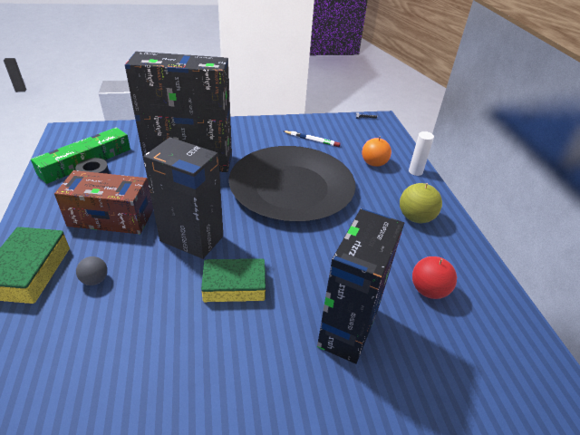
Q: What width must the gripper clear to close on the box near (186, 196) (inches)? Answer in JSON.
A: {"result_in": 4.1}
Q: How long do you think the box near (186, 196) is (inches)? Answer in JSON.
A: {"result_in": 7.1}
